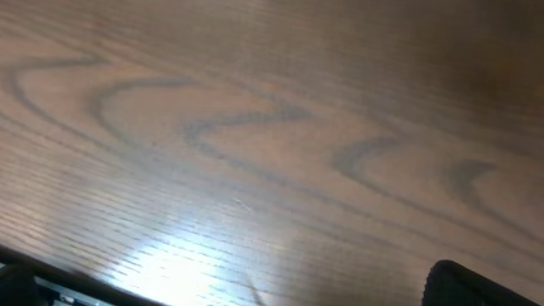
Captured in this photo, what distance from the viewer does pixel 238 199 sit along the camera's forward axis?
0.365 m

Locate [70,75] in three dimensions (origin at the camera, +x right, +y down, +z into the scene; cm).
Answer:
(-19.4, -7.5, 37.3)

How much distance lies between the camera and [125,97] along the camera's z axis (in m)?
0.370

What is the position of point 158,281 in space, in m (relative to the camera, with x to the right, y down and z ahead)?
(-0.103, 0.116, 0.365)

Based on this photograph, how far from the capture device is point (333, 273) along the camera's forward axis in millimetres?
361

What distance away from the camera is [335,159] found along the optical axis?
1.192ft

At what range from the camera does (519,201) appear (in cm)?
35.8

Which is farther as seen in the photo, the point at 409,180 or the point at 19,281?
the point at 409,180

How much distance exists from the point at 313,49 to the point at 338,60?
24 mm

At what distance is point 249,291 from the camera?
362 millimetres

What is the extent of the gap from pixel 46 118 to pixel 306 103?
0.247m

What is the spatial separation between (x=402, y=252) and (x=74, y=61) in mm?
344

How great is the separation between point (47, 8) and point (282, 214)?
301 millimetres

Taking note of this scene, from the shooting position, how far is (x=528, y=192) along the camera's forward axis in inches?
14.11

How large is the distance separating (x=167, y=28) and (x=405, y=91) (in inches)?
8.65

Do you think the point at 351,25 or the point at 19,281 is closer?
the point at 19,281

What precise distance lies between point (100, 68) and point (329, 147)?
224 mm

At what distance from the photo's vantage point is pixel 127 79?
371 millimetres

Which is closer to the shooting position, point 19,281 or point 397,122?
point 19,281

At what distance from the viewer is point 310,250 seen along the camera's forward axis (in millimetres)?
362

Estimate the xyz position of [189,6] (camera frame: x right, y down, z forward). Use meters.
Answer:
(-0.077, -0.136, 0.371)
